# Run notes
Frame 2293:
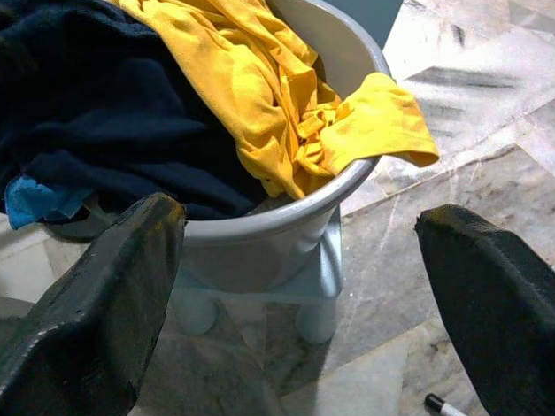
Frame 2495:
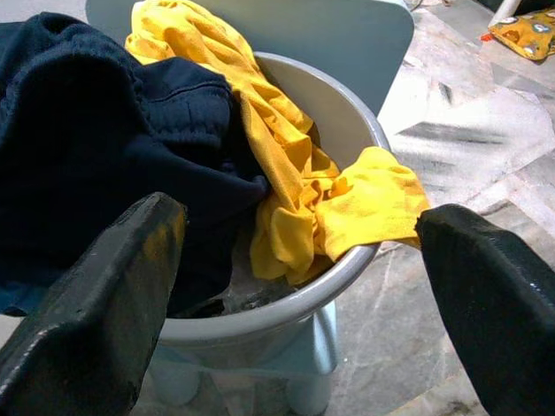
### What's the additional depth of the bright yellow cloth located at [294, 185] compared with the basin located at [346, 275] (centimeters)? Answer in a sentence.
The extra depth of the bright yellow cloth located at [294, 185] over the basin located at [346, 275] is 5.3 centimetres.

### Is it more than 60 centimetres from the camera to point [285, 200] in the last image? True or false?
false

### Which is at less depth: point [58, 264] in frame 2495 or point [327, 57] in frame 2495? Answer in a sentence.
Of point [58, 264] in frame 2495 and point [327, 57] in frame 2495, the lower depth value goes to point [58, 264] in frame 2495.

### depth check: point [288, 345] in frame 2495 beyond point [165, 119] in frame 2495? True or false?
true

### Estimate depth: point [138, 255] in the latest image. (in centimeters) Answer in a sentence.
Point [138, 255] in the latest image sits 7.1 centimetres from the camera.

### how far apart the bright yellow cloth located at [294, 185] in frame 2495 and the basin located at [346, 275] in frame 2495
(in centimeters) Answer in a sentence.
The 3D distance between the bright yellow cloth located at [294, 185] in frame 2495 and the basin located at [346, 275] in frame 2495 comes to 9.1 centimetres.

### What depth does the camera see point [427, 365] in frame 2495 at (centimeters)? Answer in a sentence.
Point [427, 365] in frame 2495 lies at roughly 76.3 centimetres from the camera.

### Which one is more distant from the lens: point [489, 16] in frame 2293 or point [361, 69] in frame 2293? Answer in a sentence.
Of point [489, 16] in frame 2293 and point [361, 69] in frame 2293, the camera is farther from point [489, 16] in frame 2293.

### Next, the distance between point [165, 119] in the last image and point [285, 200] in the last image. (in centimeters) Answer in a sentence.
The vector from point [165, 119] in the last image to point [285, 200] in the last image has a length of 11.2 centimetres.

